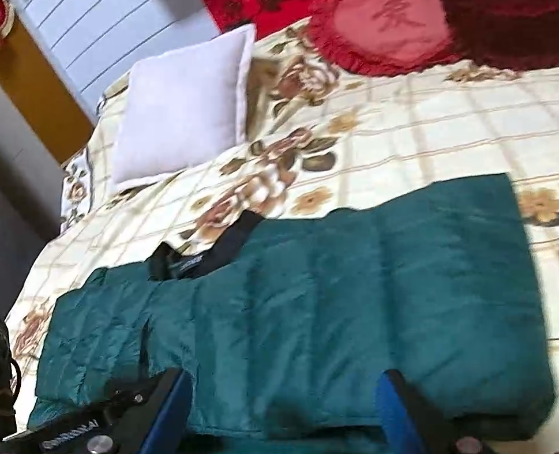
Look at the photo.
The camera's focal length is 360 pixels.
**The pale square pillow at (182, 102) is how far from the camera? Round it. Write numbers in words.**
Thirty-one inches.

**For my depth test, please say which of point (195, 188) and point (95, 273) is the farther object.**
Point (195, 188).

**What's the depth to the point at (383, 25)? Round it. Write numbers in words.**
Thirty-one inches.

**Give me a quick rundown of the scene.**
A garment is laid out on what looks like a bed, with a pillow and some cushions behind it. Parts of the gripper show along the bottom edge of the view.

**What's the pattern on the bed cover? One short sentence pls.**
It has a floral print with leaves and a faint grid of lines.

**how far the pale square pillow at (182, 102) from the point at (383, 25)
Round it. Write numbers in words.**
Twenty-two inches.

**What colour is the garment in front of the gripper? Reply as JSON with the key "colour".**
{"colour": "dark green"}

